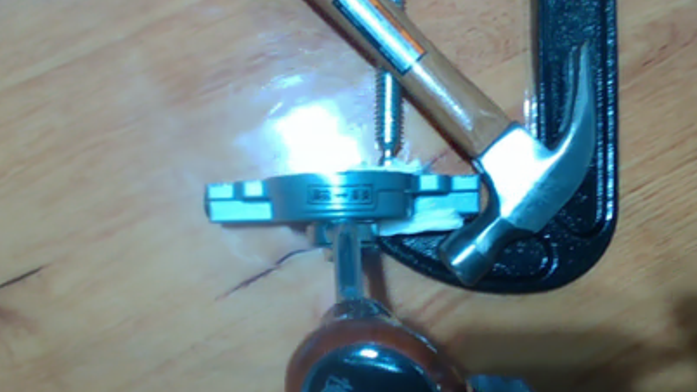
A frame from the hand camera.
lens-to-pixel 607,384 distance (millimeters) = 446
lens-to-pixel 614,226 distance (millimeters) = 434
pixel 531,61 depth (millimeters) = 455
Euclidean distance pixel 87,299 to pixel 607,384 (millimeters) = 304
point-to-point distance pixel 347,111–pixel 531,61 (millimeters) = 110
